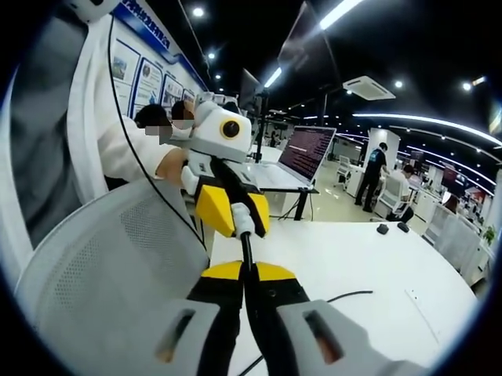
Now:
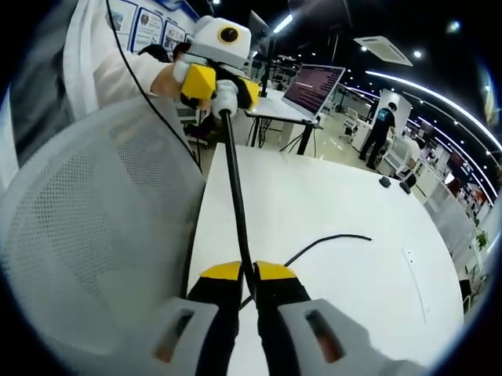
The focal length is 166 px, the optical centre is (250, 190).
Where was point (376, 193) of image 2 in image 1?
[375, 242]
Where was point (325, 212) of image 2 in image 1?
[326, 276]
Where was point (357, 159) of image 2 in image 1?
[353, 205]
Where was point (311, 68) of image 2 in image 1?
[304, 130]
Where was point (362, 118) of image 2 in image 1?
[354, 162]
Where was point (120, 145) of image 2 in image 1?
[130, 230]
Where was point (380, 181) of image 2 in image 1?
[378, 229]
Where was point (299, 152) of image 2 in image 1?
[296, 217]
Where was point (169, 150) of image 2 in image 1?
[176, 231]
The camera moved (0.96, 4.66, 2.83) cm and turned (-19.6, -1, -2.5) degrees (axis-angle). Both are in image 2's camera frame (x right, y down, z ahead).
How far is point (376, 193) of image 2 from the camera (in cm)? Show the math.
In image 1: (375, 242)
Lens distortion: too large to triangulate
Depth by eye ~ 55.0 cm
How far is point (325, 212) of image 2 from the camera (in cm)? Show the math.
In image 1: (326, 276)
Lens distortion: too large to triangulate
Depth by eye ~ 39.9 cm
